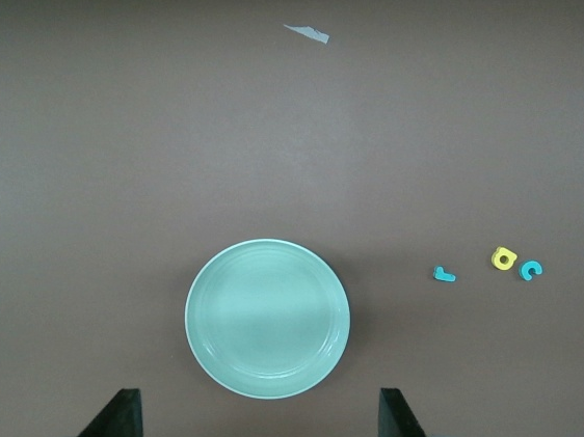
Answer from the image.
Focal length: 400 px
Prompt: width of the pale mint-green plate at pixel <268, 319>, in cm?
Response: That'd be about 20 centimeters.

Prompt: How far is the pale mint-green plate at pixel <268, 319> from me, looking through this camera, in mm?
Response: Estimated at 501 millimeters.

